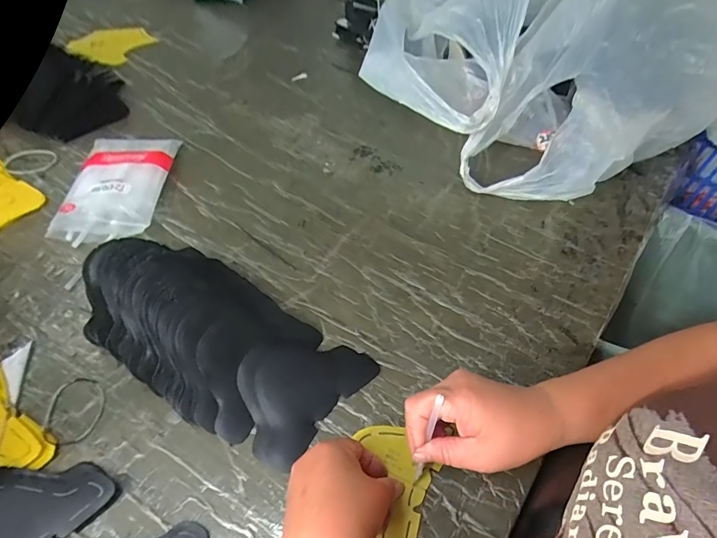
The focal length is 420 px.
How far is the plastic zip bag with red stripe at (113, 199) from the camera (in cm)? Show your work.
Endpoints: (45, 236), (181, 142)
Actual size: about 21.1 cm
Apparent size = sqrt((181 - 45)^2 + (236 - 142)^2) = 165 px
Distance = focal length * actual size / apparent size = 420 * 21.1 / 165 = 53.7 cm
